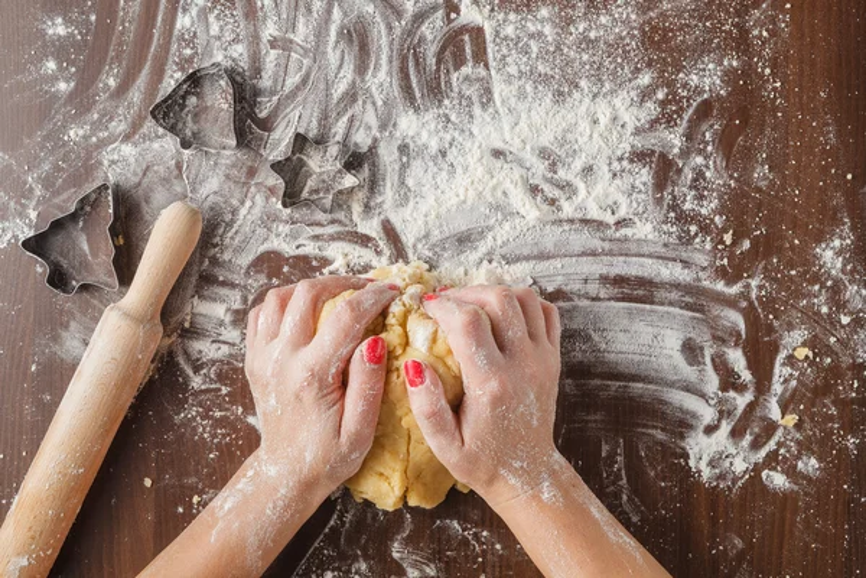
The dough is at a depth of 29in.
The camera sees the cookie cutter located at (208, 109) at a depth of 32in.
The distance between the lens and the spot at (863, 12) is 31in.
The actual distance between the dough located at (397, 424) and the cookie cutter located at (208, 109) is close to 10in.
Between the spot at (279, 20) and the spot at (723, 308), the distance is 15in.
